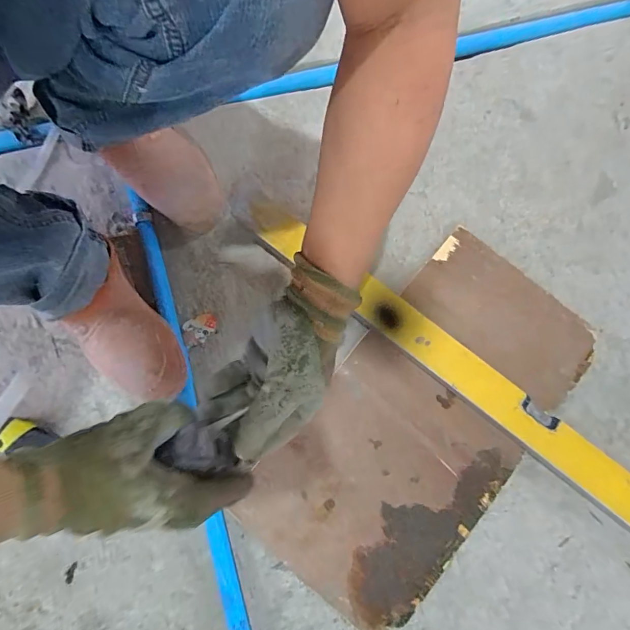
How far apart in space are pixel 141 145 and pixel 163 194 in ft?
0.190

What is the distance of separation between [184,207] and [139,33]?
27.8 cm

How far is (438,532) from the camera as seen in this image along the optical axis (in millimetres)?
420

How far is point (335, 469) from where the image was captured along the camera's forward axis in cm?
44.2

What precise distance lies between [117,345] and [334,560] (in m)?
0.335

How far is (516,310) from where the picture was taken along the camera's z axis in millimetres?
476

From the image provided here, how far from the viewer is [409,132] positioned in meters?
0.270

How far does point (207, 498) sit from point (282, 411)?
8.9 centimetres

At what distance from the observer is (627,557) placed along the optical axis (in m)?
0.402

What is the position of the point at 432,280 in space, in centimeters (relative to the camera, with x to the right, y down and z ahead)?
(15.6, -4.4, 50.3)

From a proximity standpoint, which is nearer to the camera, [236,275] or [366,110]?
[366,110]

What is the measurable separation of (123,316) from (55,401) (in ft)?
0.498

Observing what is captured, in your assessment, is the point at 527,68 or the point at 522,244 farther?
the point at 527,68

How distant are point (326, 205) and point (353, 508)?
1.083 feet

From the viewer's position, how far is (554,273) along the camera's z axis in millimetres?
503

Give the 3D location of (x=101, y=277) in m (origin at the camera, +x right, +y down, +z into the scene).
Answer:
(-0.225, -0.038, 0.432)

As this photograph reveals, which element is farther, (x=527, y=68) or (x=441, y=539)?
(x=527, y=68)

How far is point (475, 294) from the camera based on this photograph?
0.488m

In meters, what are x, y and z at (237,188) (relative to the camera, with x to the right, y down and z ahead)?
(-0.104, -0.172, 0.549)

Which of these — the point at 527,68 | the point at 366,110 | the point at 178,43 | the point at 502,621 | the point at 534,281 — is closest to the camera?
the point at 178,43

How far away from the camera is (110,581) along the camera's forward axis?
1.396 feet

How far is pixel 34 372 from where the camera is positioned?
0.493 meters

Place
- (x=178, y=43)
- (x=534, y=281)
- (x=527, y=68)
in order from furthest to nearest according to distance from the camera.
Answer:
(x=527, y=68) > (x=534, y=281) > (x=178, y=43)
